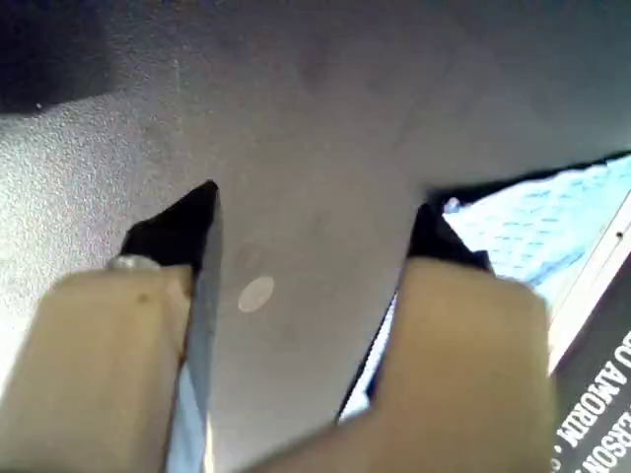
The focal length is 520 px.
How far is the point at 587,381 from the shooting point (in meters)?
0.63

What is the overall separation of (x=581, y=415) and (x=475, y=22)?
58.2 cm

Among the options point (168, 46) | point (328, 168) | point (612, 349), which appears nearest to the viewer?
point (168, 46)

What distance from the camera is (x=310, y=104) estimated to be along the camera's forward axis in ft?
0.76

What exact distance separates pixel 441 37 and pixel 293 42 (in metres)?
0.08

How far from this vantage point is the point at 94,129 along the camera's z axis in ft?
0.62

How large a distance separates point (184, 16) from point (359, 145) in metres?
0.11

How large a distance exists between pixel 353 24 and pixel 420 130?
0.08 m

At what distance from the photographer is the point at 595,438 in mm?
644

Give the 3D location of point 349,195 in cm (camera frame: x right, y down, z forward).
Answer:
(3.0, -2.6, 27.5)

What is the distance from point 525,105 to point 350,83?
13.5 centimetres

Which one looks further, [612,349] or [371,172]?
[612,349]

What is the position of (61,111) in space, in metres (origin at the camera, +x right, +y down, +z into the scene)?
(-0.080, -0.046, 0.179)

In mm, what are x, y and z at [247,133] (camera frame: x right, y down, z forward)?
(-19, -48, 223)

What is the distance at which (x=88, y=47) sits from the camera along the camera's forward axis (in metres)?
0.17

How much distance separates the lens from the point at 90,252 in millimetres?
215

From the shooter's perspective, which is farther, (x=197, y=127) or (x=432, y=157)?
(x=432, y=157)

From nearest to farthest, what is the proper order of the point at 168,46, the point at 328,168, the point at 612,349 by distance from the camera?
the point at 168,46, the point at 328,168, the point at 612,349

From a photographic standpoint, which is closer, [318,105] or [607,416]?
[318,105]

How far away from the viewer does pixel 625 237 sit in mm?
470

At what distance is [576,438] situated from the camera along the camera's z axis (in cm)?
66.7

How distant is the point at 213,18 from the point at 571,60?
231 millimetres

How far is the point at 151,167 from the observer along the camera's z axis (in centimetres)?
20.8
